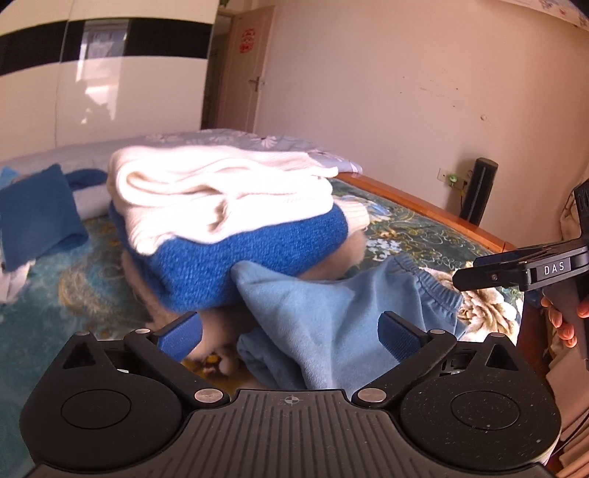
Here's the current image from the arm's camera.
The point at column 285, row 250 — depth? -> 28.7 cm.
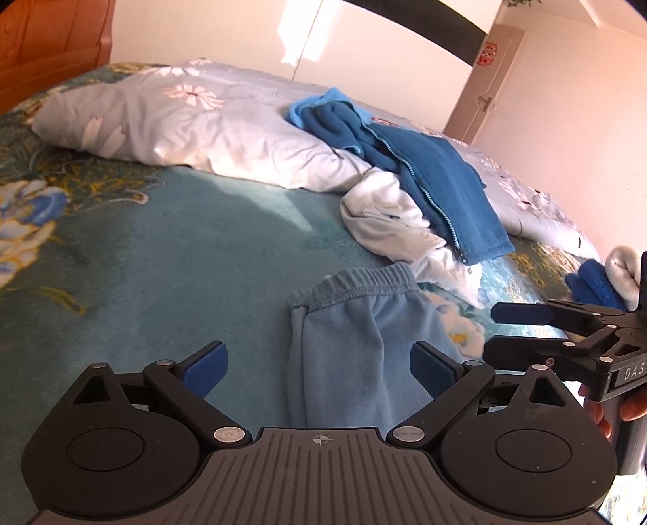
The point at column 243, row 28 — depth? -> 107.1 cm.
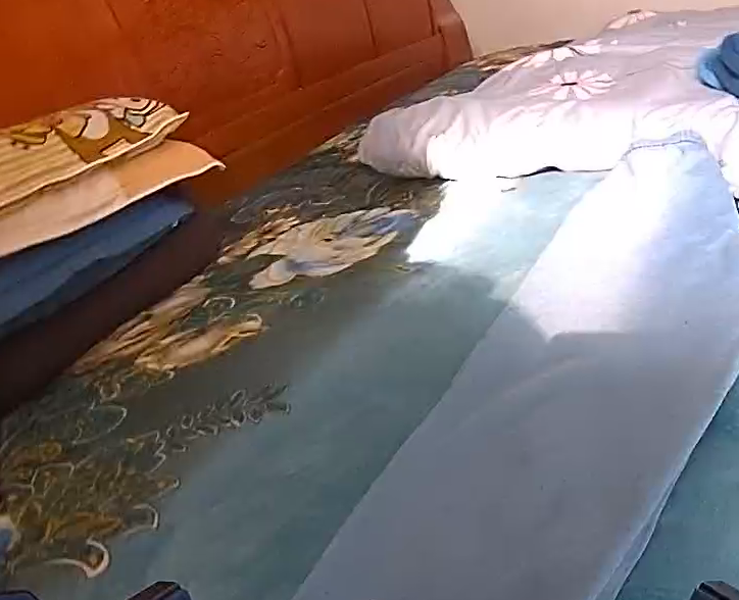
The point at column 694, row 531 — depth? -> 28.1 cm.
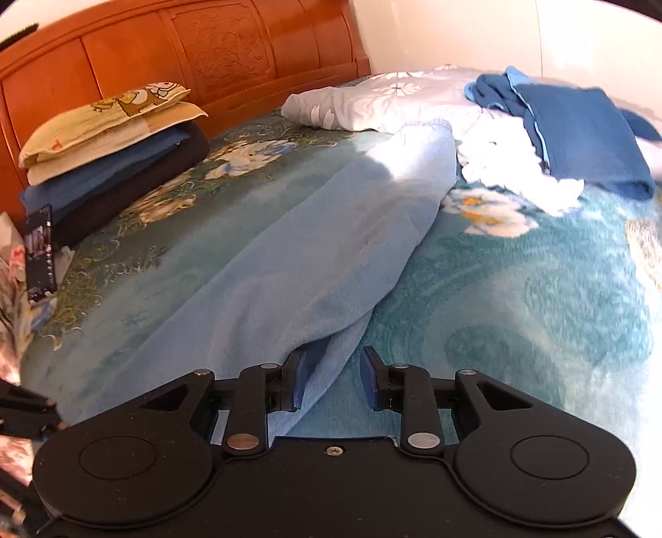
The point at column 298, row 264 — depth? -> 23.7 cm.
